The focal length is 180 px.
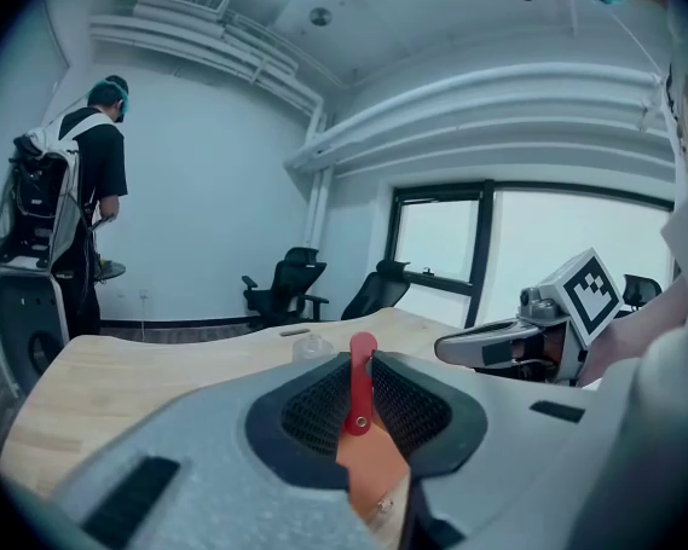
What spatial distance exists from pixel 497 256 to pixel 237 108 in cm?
297.4

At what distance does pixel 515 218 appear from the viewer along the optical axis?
1.02m

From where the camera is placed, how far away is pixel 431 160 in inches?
49.05

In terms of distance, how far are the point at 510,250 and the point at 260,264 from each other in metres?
2.45

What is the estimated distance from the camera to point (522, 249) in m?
1.00

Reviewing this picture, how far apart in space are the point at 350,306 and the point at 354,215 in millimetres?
940

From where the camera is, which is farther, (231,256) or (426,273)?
(231,256)

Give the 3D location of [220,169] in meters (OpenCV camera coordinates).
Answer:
(-1.304, -1.075, 1.541)

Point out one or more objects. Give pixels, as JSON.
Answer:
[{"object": "rivet", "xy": [360, 422]}]

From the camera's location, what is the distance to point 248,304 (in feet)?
5.46

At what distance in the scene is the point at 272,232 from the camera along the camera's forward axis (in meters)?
2.09

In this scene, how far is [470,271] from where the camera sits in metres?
1.26

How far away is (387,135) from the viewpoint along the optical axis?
3.976 ft

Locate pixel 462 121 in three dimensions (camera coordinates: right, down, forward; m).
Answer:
(0.770, -1.002, 0.825)

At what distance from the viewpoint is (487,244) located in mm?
1143

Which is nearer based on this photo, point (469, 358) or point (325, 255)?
point (469, 358)

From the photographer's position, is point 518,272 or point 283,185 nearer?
point 518,272

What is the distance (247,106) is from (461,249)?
2731mm
